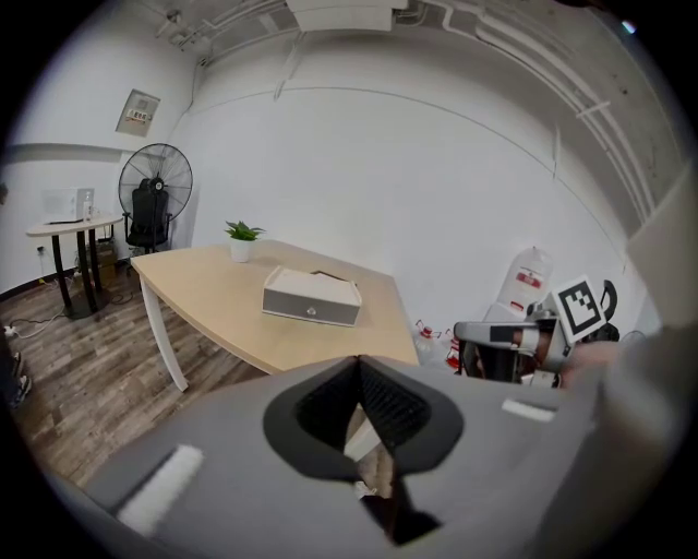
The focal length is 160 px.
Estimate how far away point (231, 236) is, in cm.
59.0
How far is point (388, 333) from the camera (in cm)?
45.6
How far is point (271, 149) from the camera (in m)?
1.10
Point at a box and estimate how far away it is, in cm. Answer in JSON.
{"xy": [319, 297], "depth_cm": 38.8}
